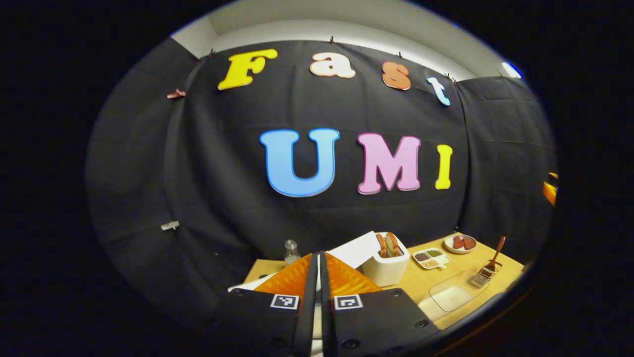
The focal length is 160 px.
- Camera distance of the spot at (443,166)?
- approximately 28 in
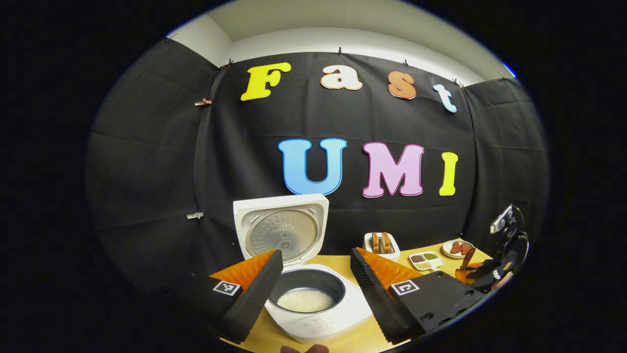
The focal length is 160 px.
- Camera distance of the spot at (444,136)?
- approximately 26 in
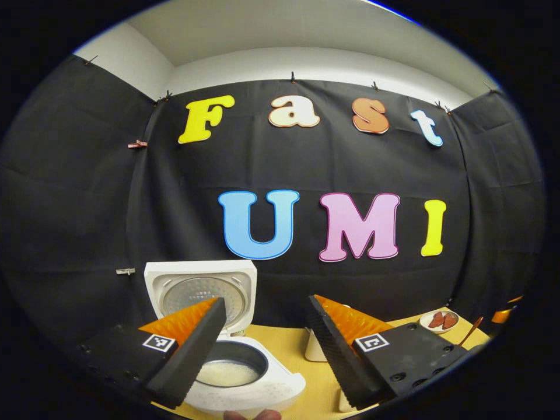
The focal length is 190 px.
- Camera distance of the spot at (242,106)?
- approximately 31 in
